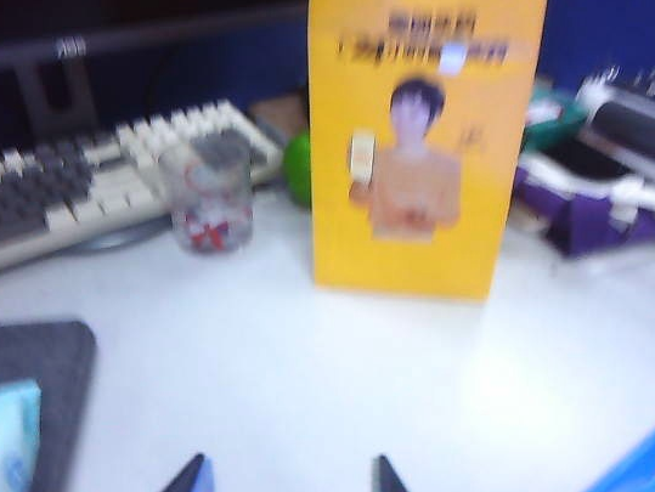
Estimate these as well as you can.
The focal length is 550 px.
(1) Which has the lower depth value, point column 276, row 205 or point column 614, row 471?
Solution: point column 614, row 471
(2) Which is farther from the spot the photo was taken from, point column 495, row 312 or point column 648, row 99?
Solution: point column 648, row 99
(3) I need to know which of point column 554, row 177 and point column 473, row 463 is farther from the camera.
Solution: point column 554, row 177
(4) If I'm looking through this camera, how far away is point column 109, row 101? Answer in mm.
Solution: 660 millimeters
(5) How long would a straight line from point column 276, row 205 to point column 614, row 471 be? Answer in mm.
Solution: 396 millimeters
